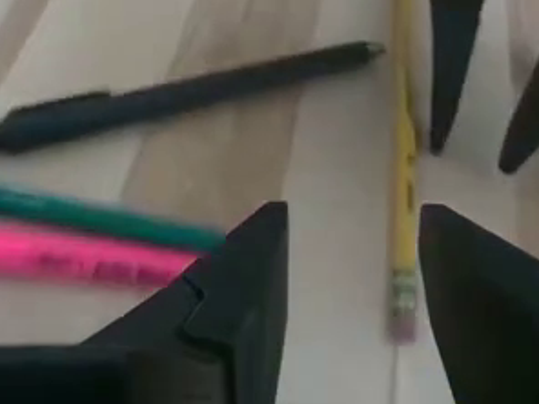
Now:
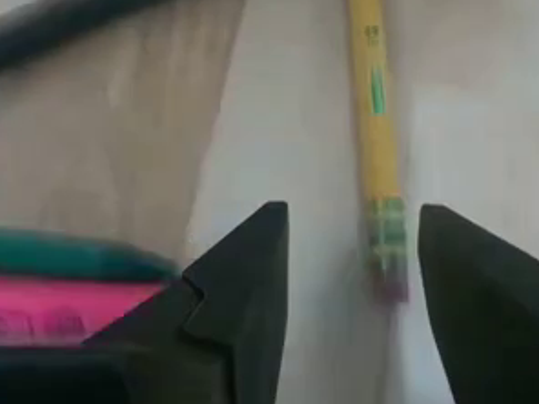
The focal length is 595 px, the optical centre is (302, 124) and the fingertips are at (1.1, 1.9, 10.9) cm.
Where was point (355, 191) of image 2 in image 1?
[386, 261]
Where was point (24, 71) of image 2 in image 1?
[161, 124]
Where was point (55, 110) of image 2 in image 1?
[182, 150]
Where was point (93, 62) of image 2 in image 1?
[205, 125]
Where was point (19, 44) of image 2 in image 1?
[160, 106]
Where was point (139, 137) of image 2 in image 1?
[237, 177]
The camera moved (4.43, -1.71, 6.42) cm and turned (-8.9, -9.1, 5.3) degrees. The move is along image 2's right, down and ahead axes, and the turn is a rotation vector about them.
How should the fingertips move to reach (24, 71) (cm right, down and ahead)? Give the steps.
Match in image 1: (161, 124)
Lens distortion: small
Corrected for the turn = (161, 124) rotated by (8.9, 9.1, -5.3) degrees = (253, 41)
Disparity in x = 253 - 24 = 229 px
Pixels from centre = 253 - 302 = -49 px
Depth = (focal length * move right - pixels from centre * move ahead) / disparity = (595 * 4.43 - (-49) * 6.42) / 229 = (2635.85 - (-314.58)) / 229 = 2950.43 / 229 = 12.9 cm
Right of the camera = (x - centre x) * depth / focal length = (24 - 302) * 12.9 / 595 = -6.0 cm
Down from the camera = (y - centre y) * depth / focal length = (71 - 124) * 12.9 / 595 = -1.1 cm
Offset = (right, down, depth) - fingertips = (-6.0, -1.1, 12.9) - (1.1, 1.9, 10.9) = (-7.1, -3.0, 2.0) cm
Is that point where the fingertips would close? no
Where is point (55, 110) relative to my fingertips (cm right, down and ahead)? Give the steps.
Match in image 1: (182, 150)
Lens distortion: small
Corrected for the turn = (182, 150) rotated by (8.9, 9.1, -5.3) degrees = (276, 64)
Disparity in x = 276 - 55 = 221 px
Pixels from centre = 276 - 302 = -26 px
Depth = (focal length * move right - pixels from centre * move ahead) / disparity = (595 * 4.43 - (-26) * 6.42) / 221 = (2635.85 - (-166.92)) / 221 = 2802.77 / 221 = 12.7 cm
Right of the camera = (x - centre x) * depth / focal length = (55 - 302) * 12.7 / 595 = -5.3 cm
Down from the camera = (y - centre y) * depth / focal length = (110 - 124) * 12.7 / 595 = -0.3 cm
Offset = (right, down, depth) - fingertips = (-5.3, -0.3, 12.7) - (1.1, 1.9, 10.9) = (-6.4, -2.2, 1.8) cm
Is that point where the fingertips would close? no
